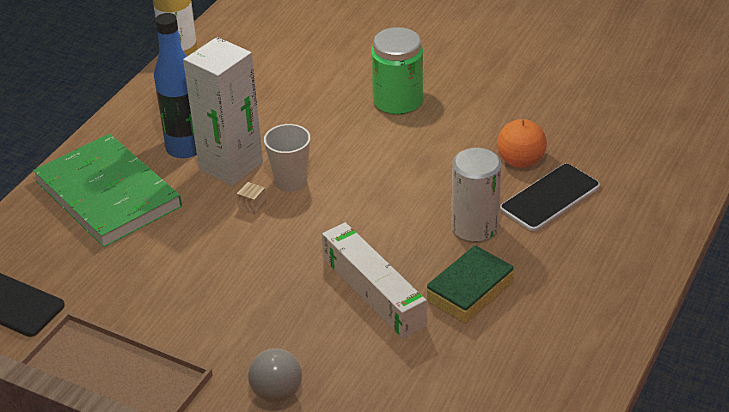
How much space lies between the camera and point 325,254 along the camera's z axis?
6.063ft

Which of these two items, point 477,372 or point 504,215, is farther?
point 504,215

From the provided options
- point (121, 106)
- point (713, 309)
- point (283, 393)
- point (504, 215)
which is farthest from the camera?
point (713, 309)

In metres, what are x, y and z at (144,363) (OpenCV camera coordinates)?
(-0.280, 0.201, 1.720)

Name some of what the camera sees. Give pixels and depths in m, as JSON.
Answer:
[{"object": "ball", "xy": [275, 375], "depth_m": 1.624}, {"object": "jar", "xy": [397, 70], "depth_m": 2.044}]

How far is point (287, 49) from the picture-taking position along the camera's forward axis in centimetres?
225.1

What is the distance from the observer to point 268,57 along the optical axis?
223.4 centimetres

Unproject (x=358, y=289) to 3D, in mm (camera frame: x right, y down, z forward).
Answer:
(-9, 112, 1801)

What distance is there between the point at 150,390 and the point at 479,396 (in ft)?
1.34

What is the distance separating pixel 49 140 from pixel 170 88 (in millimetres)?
1663

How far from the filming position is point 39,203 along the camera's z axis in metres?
1.97

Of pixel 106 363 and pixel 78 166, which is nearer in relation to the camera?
pixel 106 363

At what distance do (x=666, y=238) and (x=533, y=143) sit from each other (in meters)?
0.24

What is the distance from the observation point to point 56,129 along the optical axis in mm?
3562

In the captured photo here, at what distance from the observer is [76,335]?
1762 millimetres

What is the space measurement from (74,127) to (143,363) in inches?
76.81

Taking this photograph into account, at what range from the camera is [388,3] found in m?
2.35

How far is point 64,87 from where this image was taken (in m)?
3.70
